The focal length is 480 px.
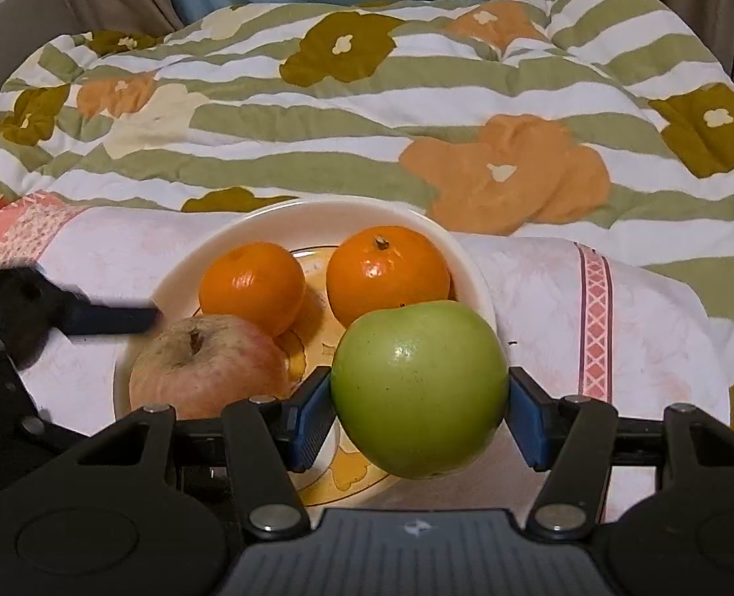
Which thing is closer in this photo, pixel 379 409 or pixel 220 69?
pixel 379 409

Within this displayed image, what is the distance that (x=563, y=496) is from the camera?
6.2 cm

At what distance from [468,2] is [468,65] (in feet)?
1.747

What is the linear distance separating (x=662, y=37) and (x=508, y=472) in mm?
878

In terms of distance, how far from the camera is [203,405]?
17.8 centimetres

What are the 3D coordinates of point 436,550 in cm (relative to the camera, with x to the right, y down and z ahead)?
(0.8, 3.1, 5.4)

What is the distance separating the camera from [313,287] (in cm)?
28.7

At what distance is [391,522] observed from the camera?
6.0cm

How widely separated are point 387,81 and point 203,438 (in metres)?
0.761

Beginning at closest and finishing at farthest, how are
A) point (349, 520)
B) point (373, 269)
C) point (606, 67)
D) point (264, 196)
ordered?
1. point (349, 520)
2. point (373, 269)
3. point (264, 196)
4. point (606, 67)

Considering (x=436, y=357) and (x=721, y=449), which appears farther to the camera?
(x=436, y=357)

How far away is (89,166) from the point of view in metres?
0.866

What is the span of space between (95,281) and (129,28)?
1.490 meters

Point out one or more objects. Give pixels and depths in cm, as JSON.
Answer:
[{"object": "green apple", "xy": [419, 389], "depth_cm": 11.6}]

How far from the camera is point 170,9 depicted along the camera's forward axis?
1.332 metres

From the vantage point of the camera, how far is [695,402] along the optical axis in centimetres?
18.4

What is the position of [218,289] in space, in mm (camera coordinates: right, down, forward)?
(-77, -4, 246)

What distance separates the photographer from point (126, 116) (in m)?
0.928
